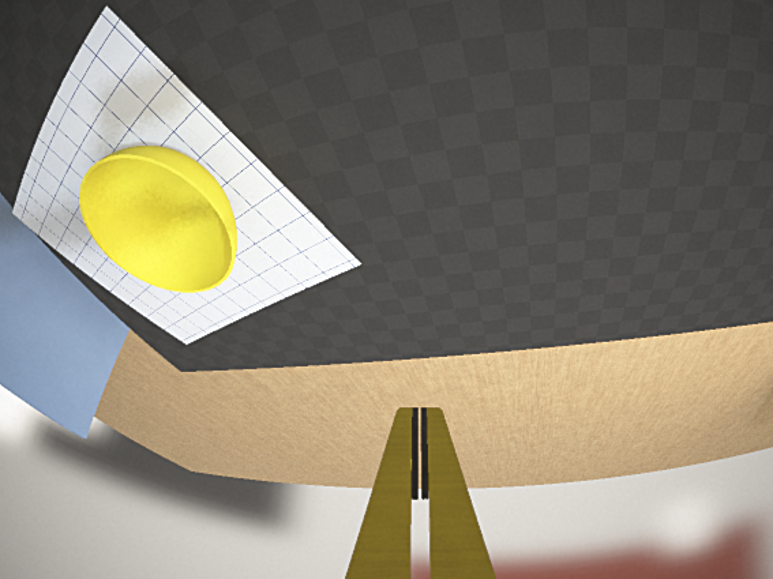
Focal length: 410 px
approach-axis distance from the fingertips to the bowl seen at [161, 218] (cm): 24
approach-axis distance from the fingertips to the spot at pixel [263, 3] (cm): 17
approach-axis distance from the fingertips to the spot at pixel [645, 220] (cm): 22
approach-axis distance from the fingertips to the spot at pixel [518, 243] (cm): 24
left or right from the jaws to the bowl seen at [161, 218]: left
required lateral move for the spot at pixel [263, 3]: left
